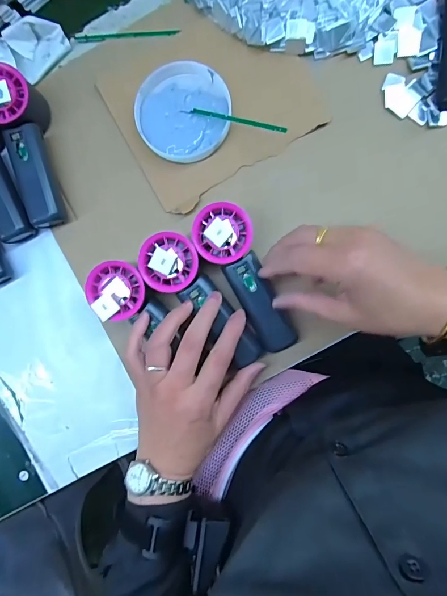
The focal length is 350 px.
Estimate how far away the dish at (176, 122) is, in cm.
37.9
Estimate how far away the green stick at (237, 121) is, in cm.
36.0
